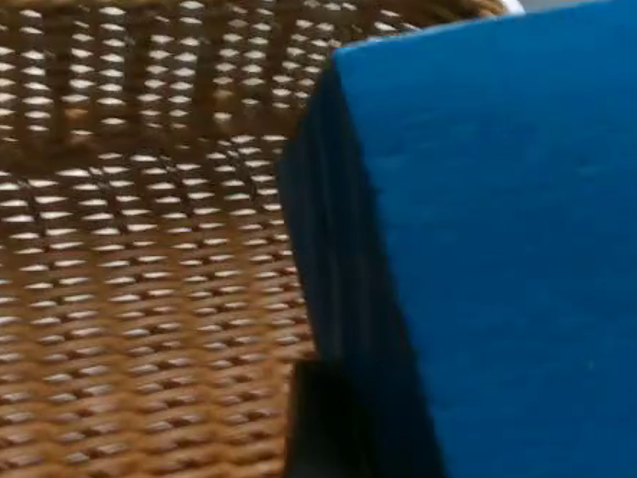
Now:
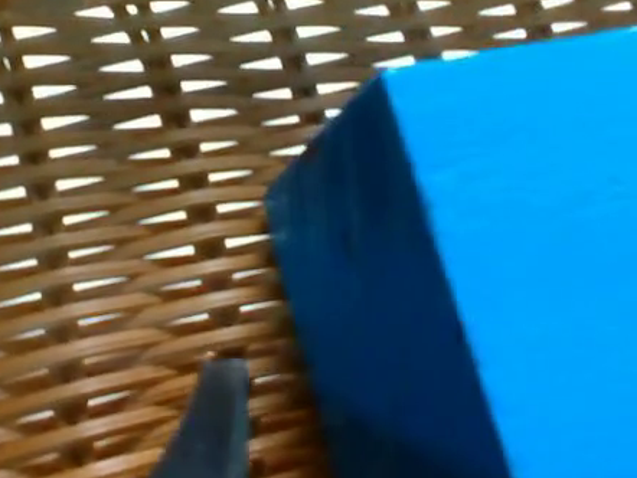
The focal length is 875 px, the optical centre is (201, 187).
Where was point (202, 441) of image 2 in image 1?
on the gripper
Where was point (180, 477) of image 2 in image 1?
on the gripper
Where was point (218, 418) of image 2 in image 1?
on the gripper
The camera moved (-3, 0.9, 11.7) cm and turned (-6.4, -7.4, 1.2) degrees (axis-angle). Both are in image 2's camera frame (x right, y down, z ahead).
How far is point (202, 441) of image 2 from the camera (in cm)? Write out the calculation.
Same point in image 1: it moves with the camera, so can't triangulate
Estimated depth: about 9.3 cm
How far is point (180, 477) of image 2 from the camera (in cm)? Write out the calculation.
Same point in image 1: it moves with the camera, so can't triangulate
Estimated depth: about 8.7 cm
